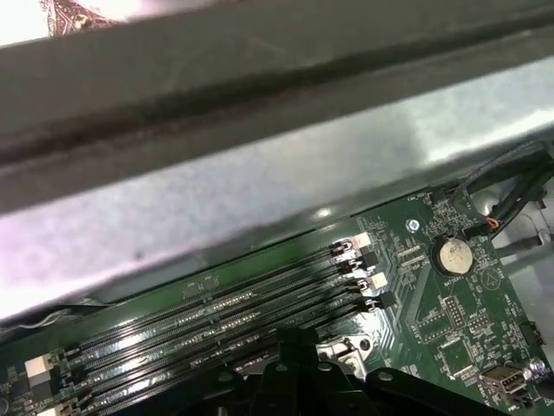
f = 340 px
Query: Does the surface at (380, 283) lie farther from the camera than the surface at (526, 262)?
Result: No
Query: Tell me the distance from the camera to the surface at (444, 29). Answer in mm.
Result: 32
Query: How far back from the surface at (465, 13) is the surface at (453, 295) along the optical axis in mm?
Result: 158
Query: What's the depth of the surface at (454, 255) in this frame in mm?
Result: 188
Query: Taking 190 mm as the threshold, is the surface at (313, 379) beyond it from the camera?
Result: No
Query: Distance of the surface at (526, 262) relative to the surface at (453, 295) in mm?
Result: 71
